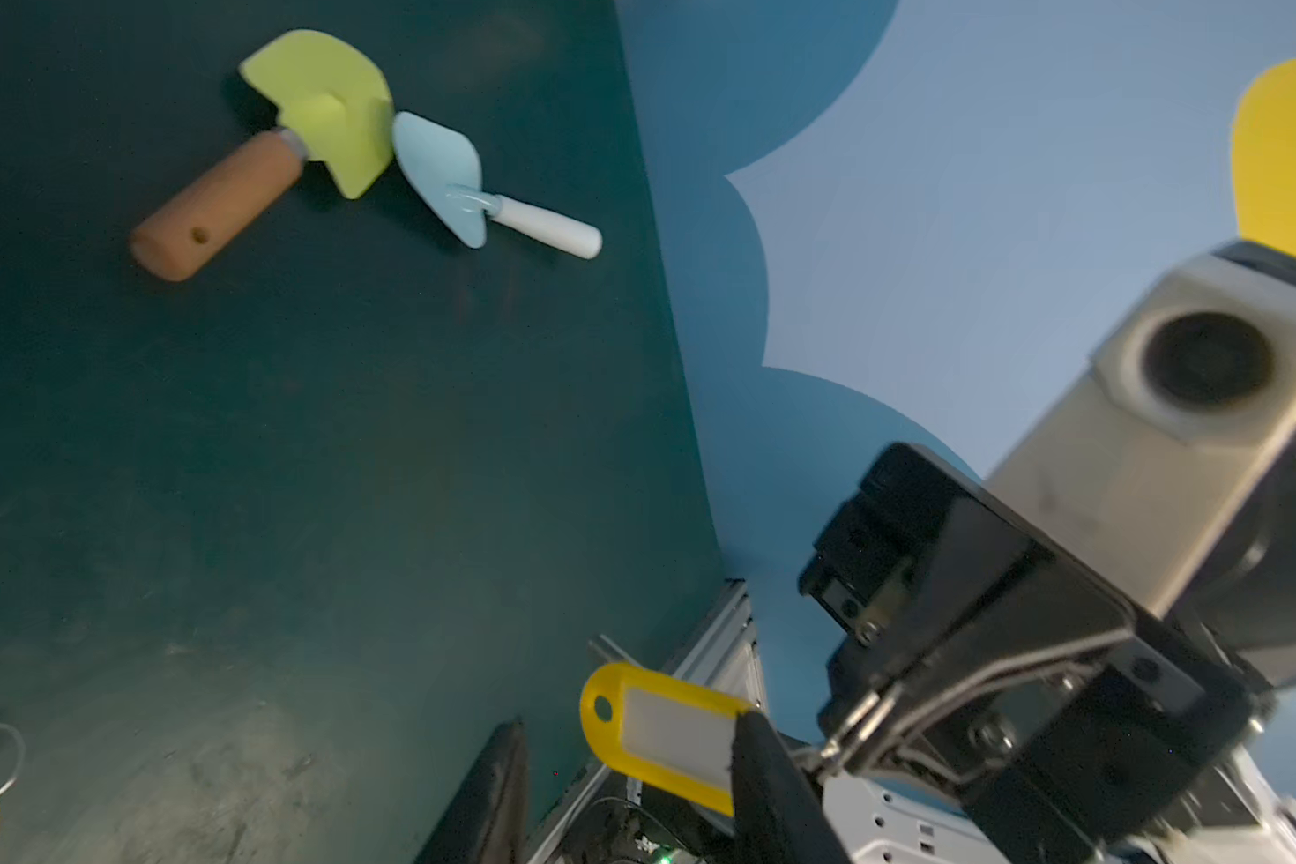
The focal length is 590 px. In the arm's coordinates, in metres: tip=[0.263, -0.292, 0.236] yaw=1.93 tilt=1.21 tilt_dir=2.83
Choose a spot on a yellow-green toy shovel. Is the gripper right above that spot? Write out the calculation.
Yellow-green toy shovel: at (328, 91)
Spot straight below the gripper: (61, 699)
Offset right in the image ~ 0.033 m
Offset up in the image ~ 0.267 m
Image right, in the arm's axes = (cos(yaw), sin(yaw)) = (cos(1.93), sin(1.93)) = (-0.352, 0.936)
Image up, in the arm's axes = (-sin(yaw), cos(yaw)) = (-0.936, -0.352)
Move = offset right * image right + offset up * image up = 0.033 * (-0.352, 0.936) + 0.267 * (-0.936, -0.352) = (-0.262, -0.063) m
Target = tip + move = (0.263, -0.292) + (-0.262, -0.063) = (0.001, -0.355) m
Distance to move = sqrt((-0.262)**2 + (-0.063)**2) = 0.269 m
Lined up (within 0.02 m)? 0.269 >= 0.02, so no
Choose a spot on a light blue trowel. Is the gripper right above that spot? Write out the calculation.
Light blue trowel: at (434, 153)
Spot straight below the gripper: (61, 699)
Offset right in the image ~ 0.100 m
Offset up in the image ~ 0.281 m
Image right, in the arm's axes = (cos(yaw), sin(yaw)) = (cos(1.93), sin(1.93)) = (-0.352, 0.936)
Image up, in the arm's axes = (-sin(yaw), cos(yaw)) = (-0.936, -0.352)
Move = offset right * image right + offset up * image up = 0.100 * (-0.352, 0.936) + 0.281 * (-0.936, -0.352) = (-0.298, -0.005) m
Target = tip + move = (0.263, -0.292) + (-0.298, -0.005) = (-0.035, -0.297) m
Distance to move = sqrt((-0.298)**2 + (-0.005)**2) = 0.298 m
Lined up (within 0.02 m)? 0.298 >= 0.02, so no
